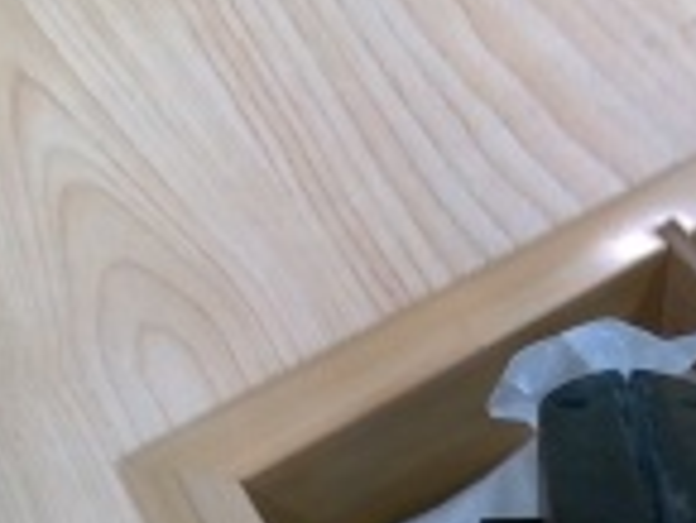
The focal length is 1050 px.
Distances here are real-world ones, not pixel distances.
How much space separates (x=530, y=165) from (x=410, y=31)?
0.197 ft

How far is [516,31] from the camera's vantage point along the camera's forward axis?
0.941 ft

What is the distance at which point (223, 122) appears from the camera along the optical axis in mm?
282

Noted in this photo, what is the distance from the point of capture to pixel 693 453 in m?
0.085

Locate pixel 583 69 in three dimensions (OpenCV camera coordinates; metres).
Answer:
(0.062, -0.050, 0.273)

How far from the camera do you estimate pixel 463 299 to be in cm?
14.1

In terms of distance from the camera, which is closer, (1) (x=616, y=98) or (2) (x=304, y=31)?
(1) (x=616, y=98)

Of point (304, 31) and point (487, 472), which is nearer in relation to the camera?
point (487, 472)

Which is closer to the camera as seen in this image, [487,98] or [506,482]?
[506,482]

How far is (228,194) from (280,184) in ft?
0.042

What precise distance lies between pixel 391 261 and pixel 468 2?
0.092 meters

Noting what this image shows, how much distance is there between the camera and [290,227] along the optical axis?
0.839ft

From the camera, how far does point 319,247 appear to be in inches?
9.87

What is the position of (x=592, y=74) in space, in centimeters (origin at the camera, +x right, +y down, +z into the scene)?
(6.4, -4.9, 27.2)

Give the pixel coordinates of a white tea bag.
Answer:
[583, 357]

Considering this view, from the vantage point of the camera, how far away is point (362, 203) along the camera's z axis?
25.7 cm

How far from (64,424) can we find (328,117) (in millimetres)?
101

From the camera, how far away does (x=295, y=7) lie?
307 millimetres
